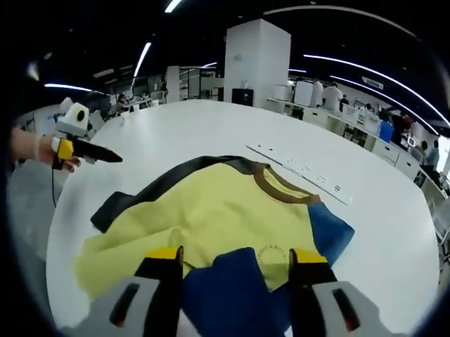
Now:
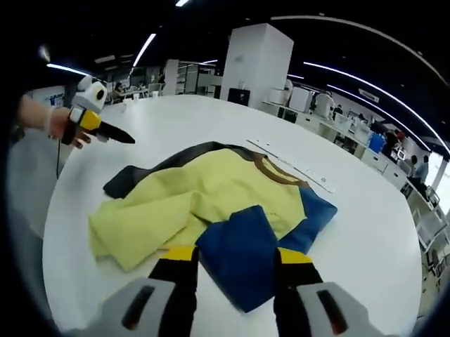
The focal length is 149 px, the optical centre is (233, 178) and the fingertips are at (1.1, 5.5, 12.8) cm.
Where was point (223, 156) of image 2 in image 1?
[216, 173]
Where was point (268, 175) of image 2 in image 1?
[269, 192]
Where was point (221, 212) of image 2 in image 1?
[204, 254]
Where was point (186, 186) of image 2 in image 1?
[165, 221]
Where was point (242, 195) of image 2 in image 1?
[235, 224]
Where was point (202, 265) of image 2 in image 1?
[185, 315]
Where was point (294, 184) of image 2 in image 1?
[302, 202]
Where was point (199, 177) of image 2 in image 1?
[180, 209]
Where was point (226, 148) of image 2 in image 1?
[219, 162]
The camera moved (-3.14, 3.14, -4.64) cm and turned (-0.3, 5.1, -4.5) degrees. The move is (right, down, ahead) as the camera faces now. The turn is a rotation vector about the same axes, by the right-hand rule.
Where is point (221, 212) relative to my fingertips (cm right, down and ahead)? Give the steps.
Same point in image 1: (204, 254)
Lens distortion: too large to triangulate
Estimated depth ≈ 17.9 cm
Right of the camera = (x - centre x) · depth / focal length = (221 - 233) · 17.9 / 149 = -1.4 cm
Down from the camera = (y - centre y) · depth / focal length = (212 - 178) · 17.9 / 149 = 4.1 cm
Offset = (right, down, depth) - fingertips = (-1.4, 4.1, 17.9) - (1.1, 5.5, 12.8) = (-2.5, -1.4, 5.1) cm
Between the fingers? no
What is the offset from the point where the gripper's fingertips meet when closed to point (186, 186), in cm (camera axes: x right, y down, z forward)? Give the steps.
Same point in image 1: (165, 221)
Lens distortion: too large to triangulate
Estimated depth ≈ 19.1 cm
Right of the camera ≈ -6.2 cm
Down from the camera ≈ 1.0 cm
Offset = (right, down, depth) - fingertips = (-6.2, 1.0, 19.1) - (1.1, 5.5, 12.8) = (-7.3, -4.5, 6.3) cm
Between the fingers? no
